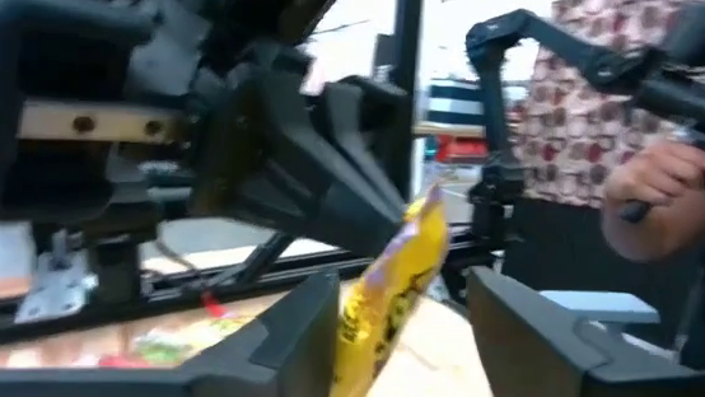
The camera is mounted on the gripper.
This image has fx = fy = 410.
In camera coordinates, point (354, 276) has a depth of 59.8 centimeters.
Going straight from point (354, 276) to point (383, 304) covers 50.4 centimeters.
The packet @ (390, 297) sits 10.3 centimeters from the camera.
